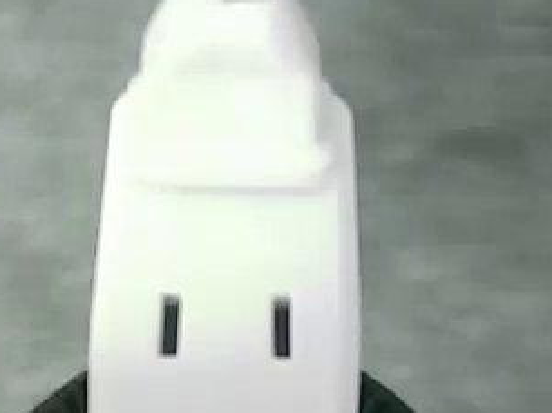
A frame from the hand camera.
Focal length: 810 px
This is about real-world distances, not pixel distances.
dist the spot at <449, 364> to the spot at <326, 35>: 8.3 centimeters
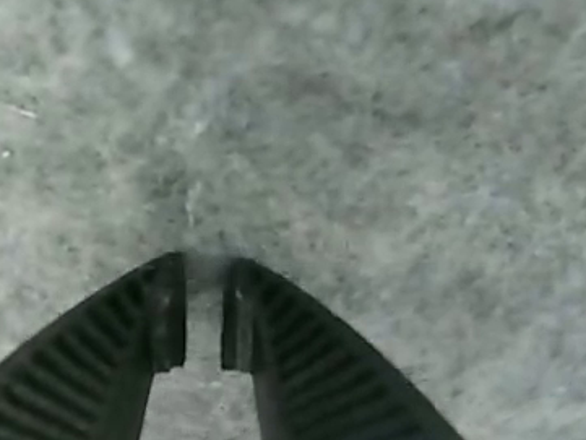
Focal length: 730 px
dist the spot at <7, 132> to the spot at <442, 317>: 7.8 centimeters
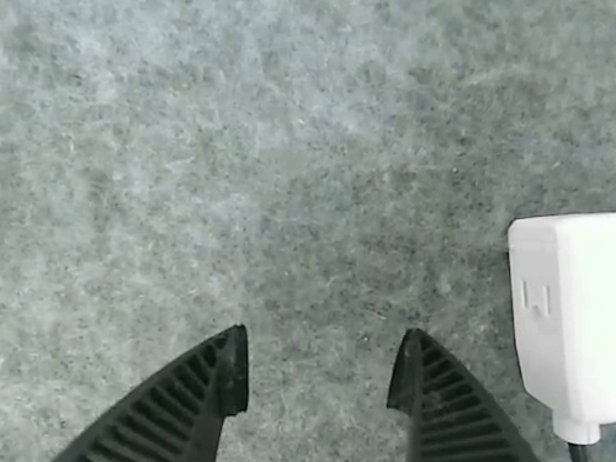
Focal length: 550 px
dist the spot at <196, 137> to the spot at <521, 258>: 9.4 centimeters
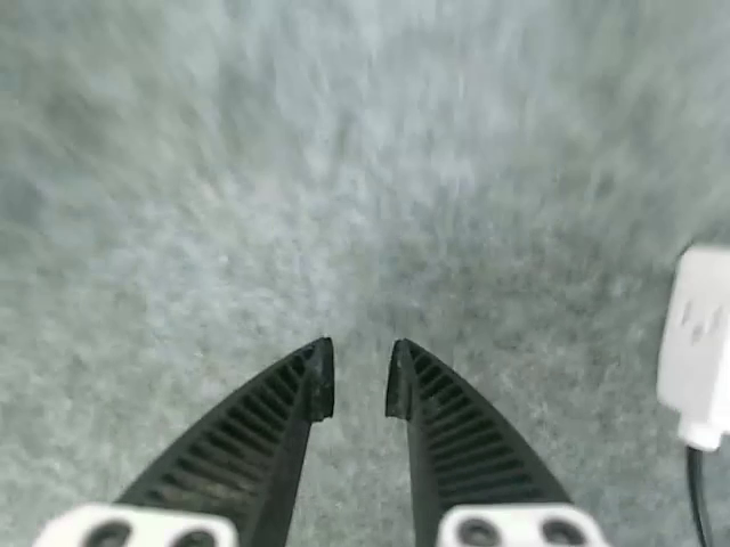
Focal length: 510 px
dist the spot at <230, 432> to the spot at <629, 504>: 14.2 centimeters
